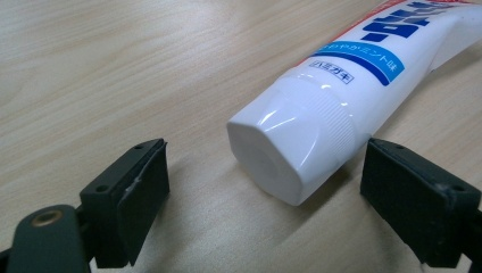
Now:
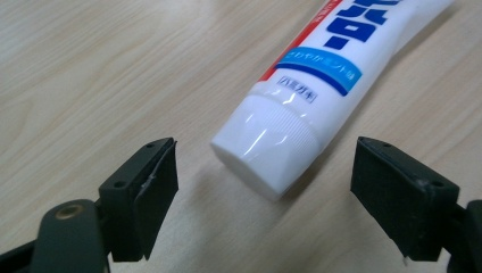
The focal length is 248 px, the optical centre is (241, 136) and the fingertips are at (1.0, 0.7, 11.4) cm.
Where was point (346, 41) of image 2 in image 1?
[386, 36]
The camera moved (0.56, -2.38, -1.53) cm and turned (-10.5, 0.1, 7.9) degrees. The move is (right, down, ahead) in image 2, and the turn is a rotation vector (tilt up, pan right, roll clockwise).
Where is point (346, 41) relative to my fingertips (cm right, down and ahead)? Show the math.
Match in image 1: (386, 36)
Lens distortion: small
Corrected for the turn = (386, 36) rotated by (10.5, -0.1, -7.9) degrees = (381, -44)
Disparity in y = -44 - 41 = -85 px
Pixels from centre = -44 - 136 = -180 px
Depth = (focal length × move down - pixels from centre × move ahead) / disparity = (248 × (-2.38) - (-180) × (-1.53)) / (-85) = (-590.24 - 275.4) / (-85) = -865.64 / (-85) = 10.2 cm
Right of the camera = (x - centre x) × depth / focal length = (346 - 241) × 10.2 / 248 = 4.3 cm
Down from the camera = (y - centre y) × depth / focal length = (41 - 136) × 10.2 / 248 = -3.9 cm
From the fingertips = (right, down, depth) - fingertips = (4.3, -3.9, 10.2) - (1.0, 0.7, 11.4) = (3.3, -4.6, -1.2) cm
Between the fingers? no
